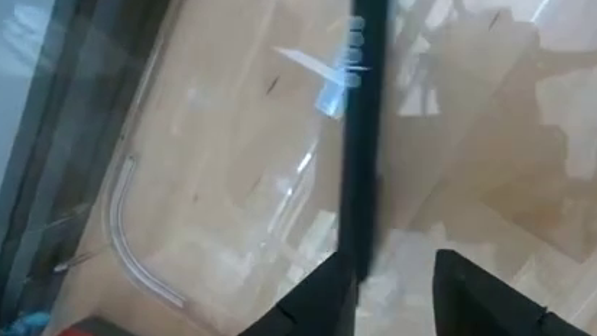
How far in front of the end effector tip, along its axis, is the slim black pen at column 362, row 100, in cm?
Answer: 4.1 centimetres
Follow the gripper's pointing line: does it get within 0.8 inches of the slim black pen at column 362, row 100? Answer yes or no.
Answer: no
